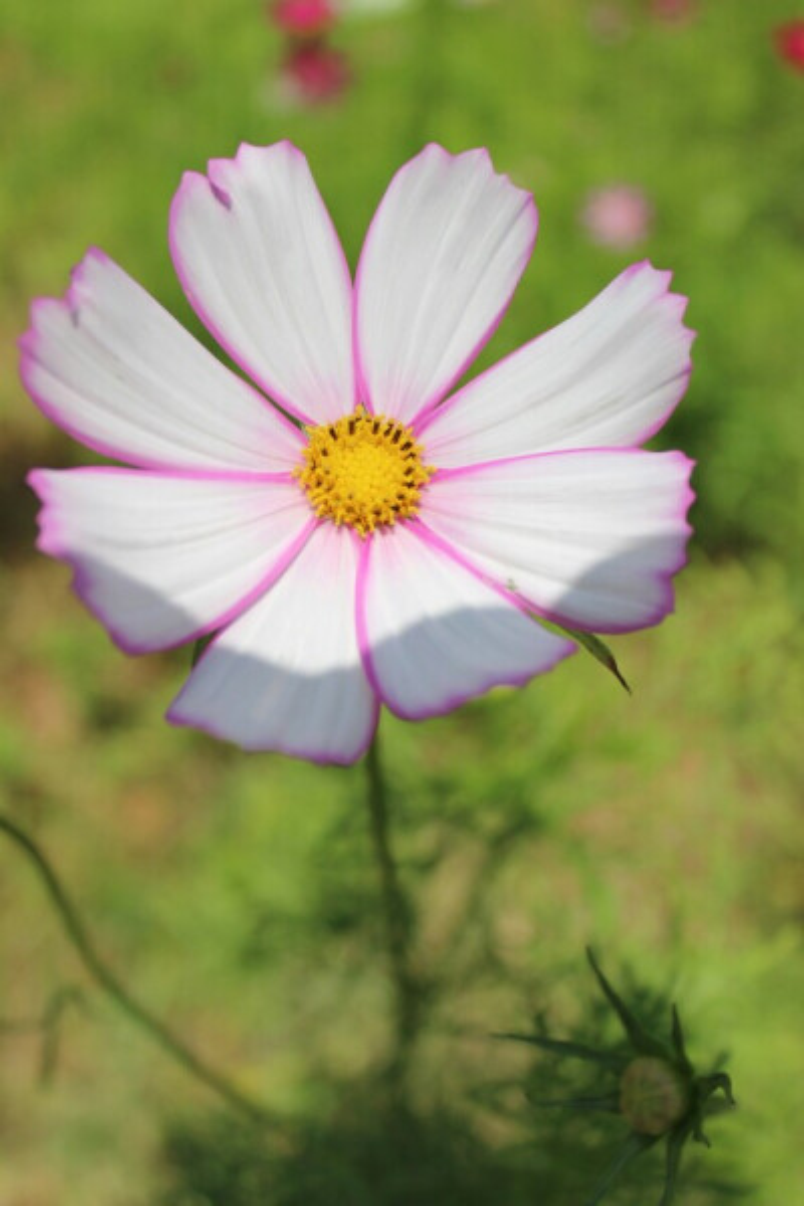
- How far away from the viewer does the cosmos flower @ 354,451 sit?
- 19.8 centimeters
- depth from camera for the flower disc floret @ 362,471
- 19.6 centimeters
- I need the actual distance from the point at 575,390 to the cosmos flower @ 354,451, not the on-screen one.
- 2.6 centimeters
- Could you tell me how far apart the green leaf @ 569,1050 and the point at 372,595 really are?
- 5.2 centimeters
- Need depth of the white petal @ 167,545 from the camera.
- 18.5 centimeters
- Tell me how far into the scene the point at 372,595 sits, measured from the camera.
- 18.8 centimeters
- What's the distance to the green leaf @ 569,1050 from the camera position?
- 17.5 centimeters
- The point at 451,495 — depth?
- 20.0 centimeters
